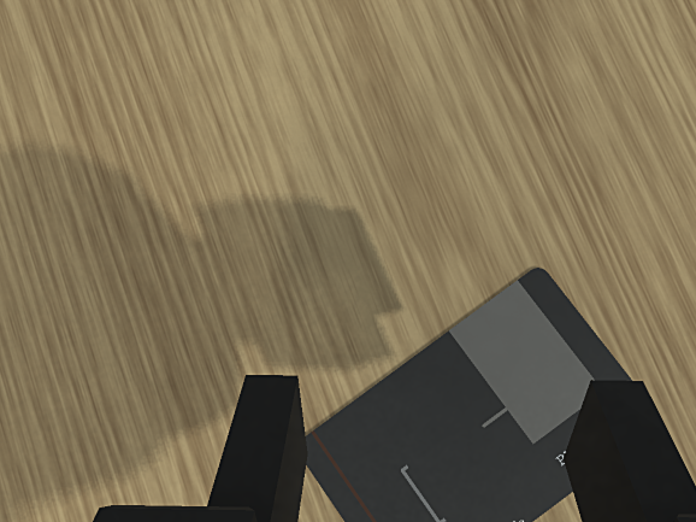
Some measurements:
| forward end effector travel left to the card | 3cm |
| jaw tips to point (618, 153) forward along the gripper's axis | 8cm |
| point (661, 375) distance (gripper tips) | 8cm |
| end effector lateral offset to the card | right 1cm |
